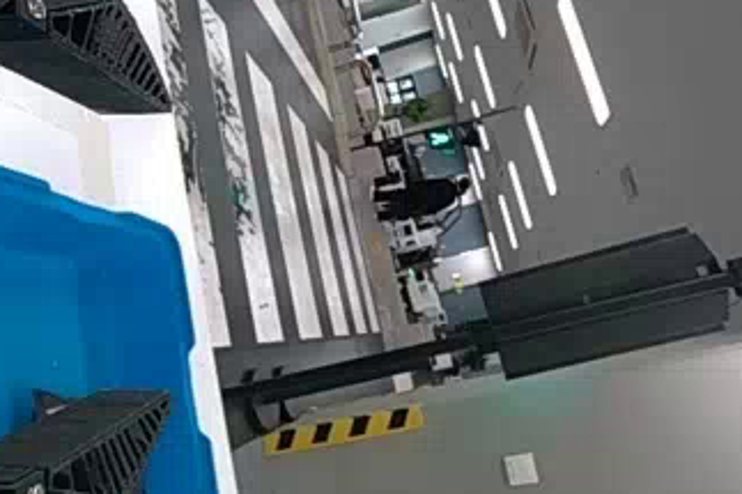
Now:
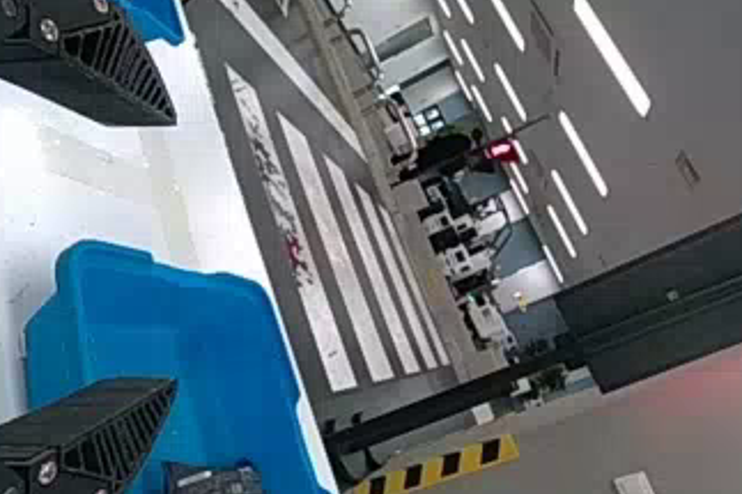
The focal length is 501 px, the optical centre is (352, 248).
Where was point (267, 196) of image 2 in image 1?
[221, 138]
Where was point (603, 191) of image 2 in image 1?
[551, 190]
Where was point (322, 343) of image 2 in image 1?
[255, 294]
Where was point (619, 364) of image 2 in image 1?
[524, 355]
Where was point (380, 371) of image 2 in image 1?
[309, 329]
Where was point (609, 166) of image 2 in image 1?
[562, 167]
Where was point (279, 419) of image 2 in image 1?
[171, 362]
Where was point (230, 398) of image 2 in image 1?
[123, 337]
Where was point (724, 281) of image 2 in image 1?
[631, 293]
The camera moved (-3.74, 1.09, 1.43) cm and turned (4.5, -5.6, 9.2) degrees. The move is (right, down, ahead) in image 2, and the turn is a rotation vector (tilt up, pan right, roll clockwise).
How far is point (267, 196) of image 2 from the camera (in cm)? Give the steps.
In image 1: (221, 138)
Lens distortion: small
With the camera's turn undone = (221, 138) rotated by (-4.5, 5.6, -9.2) degrees = (261, 198)
Shift in x = 261 - 267 = -6 px, too small to triangulate
Estimated depth: about 300.1 cm
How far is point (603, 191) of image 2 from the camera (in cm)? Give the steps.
In image 1: (551, 190)
Lens distortion: small
With the camera's turn undone = (551, 190) rotated by (-4.5, 5.6, -9.2) degrees = (599, 192)
Shift in x = 599 - 603 = -4 px, too small to triangulate
Estimated depth: about 617.6 cm
